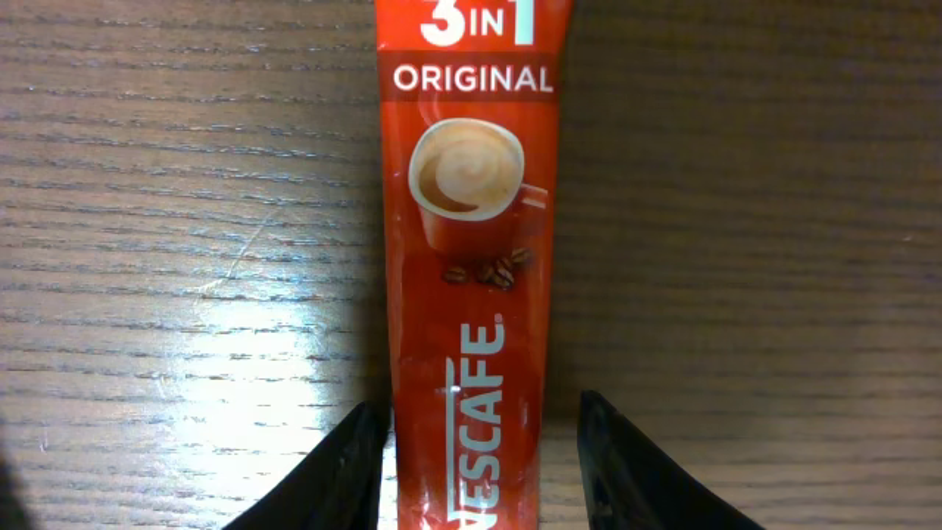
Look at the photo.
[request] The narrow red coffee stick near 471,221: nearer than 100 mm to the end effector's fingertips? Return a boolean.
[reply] true
